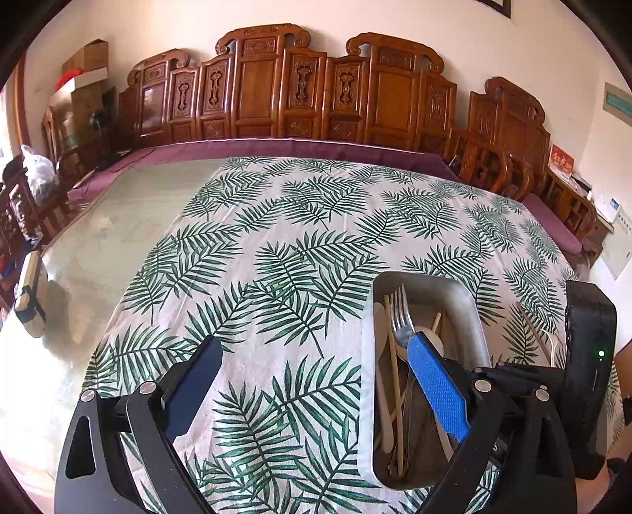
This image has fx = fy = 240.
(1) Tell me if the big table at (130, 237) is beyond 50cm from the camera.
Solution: no
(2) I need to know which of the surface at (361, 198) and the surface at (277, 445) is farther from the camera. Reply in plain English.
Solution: Comparing the surface at (361, 198) with the surface at (277, 445), the object at greater depth is the surface at (361, 198).
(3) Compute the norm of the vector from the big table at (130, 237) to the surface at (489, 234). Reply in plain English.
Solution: The surface at (489, 234) lies at a distance from the big table at (130, 237) of about 71.8cm.
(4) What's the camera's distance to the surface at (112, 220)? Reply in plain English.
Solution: The distance from the camera to the surface at (112, 220) is 38.9cm.
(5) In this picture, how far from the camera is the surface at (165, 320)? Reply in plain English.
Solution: The estimated depth of the surface at (165, 320) from the camera is 24.5cm.
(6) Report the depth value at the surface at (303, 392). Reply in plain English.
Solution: Relative to the camera, the surface at (303, 392) sits at a depth of 20.7cm.
